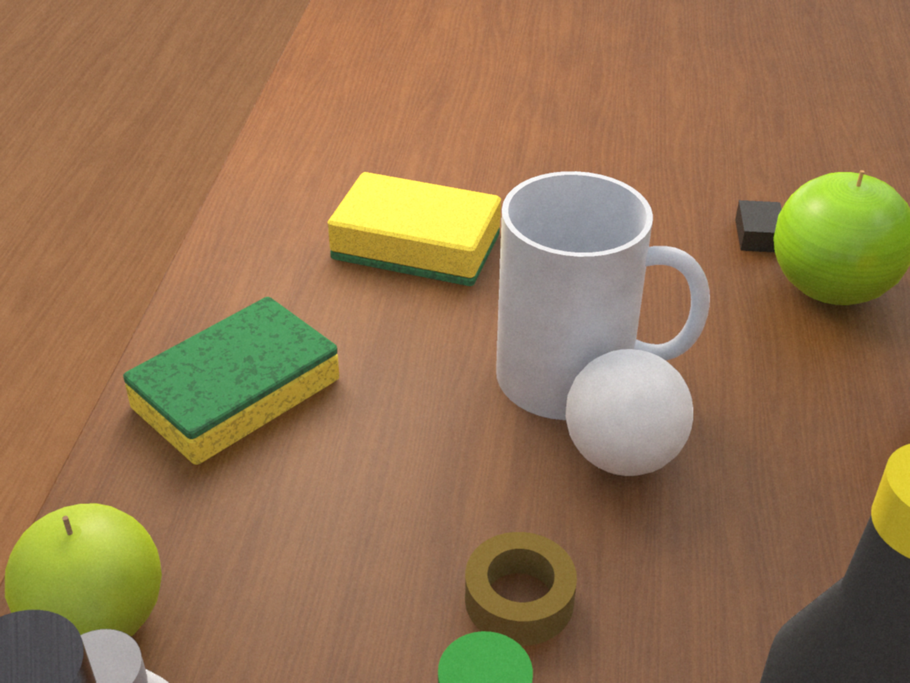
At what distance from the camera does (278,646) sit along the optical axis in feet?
1.791

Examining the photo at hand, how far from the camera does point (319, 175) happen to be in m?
0.855

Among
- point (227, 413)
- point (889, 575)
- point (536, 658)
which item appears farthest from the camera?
point (227, 413)

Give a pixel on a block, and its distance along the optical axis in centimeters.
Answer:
[757, 225], 78.1 centimeters

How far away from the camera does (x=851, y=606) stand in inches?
13.47

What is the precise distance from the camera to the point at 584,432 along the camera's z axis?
0.599 meters

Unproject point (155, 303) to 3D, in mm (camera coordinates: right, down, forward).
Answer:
(-190, -24, 741)

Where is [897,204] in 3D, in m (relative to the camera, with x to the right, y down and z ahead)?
(0.265, -0.082, 0.701)

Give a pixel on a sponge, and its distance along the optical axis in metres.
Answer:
(231, 378), 0.648 metres

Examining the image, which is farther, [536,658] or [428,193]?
[428,193]

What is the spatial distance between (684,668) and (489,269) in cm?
31.5

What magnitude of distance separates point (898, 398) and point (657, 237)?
0.199 m

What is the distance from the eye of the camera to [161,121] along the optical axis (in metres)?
2.226

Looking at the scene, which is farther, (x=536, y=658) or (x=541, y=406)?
(x=541, y=406)

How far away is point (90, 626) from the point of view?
1.666 feet

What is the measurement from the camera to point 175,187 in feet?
6.725

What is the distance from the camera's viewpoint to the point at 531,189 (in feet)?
2.108

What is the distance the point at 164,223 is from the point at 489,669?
1.700 m
